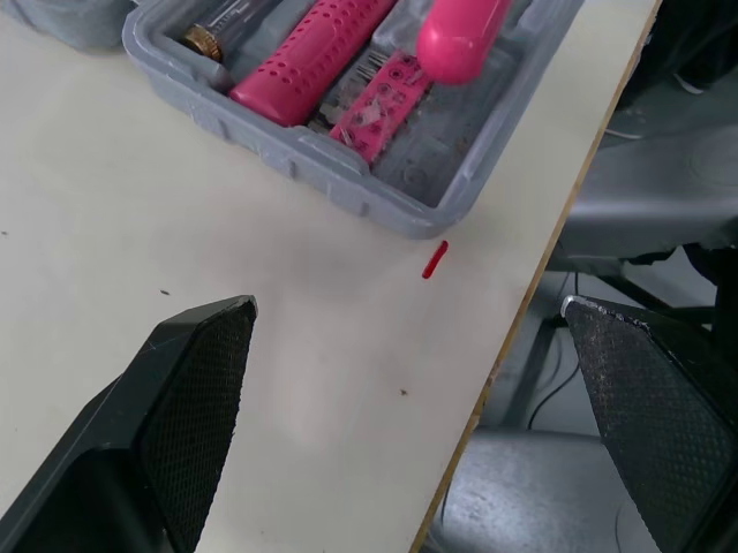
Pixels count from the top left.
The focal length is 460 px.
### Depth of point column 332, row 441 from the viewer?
4.7 inches

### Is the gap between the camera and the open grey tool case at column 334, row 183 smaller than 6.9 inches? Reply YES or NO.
YES

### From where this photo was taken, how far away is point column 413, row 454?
4.8 inches

